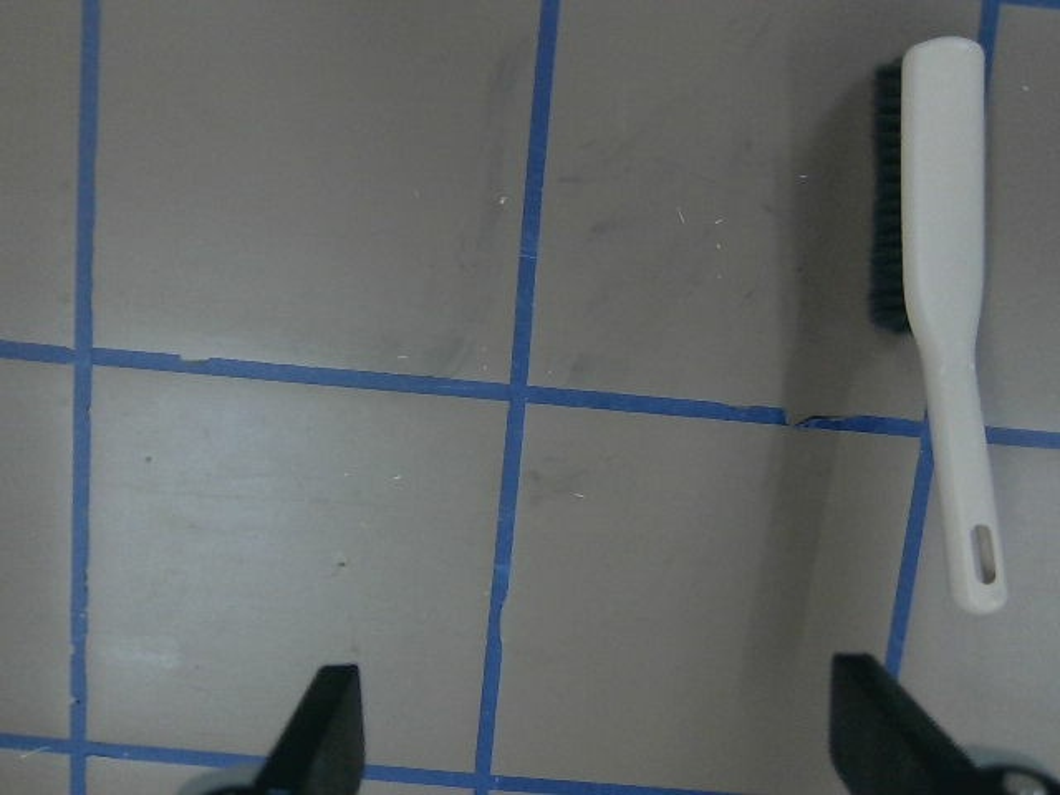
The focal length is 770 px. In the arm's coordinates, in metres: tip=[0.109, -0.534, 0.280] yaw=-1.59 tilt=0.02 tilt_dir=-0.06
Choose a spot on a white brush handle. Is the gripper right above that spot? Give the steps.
White brush handle: pixel (944, 123)
Going straight down, the gripper lands at: (555, 464)
Error right in the image ~ 0.189 m
Error up in the image ~ 0.174 m
Image right, in the arm's axes = (cos(yaw), sin(yaw)) = (cos(-1.59), sin(-1.59)) = (-0.019, -1.000)
Image up, in the arm's axes = (-sin(yaw), cos(yaw)) = (1.000, -0.019)
Move = error right * image right + error up * image up = 0.189 * (-0.019, -1.000) + 0.174 * (1.000, -0.019) = (0.170, -0.192) m
New position = tip + move = (0.109, -0.534) + (0.170, -0.192) = (0.279, -0.726) m
Length of the move = sqrt(0.170**2 + (-0.192)**2) = 0.256 m
Lined up (within 0.02 m)? 0.256 >= 0.02, so no
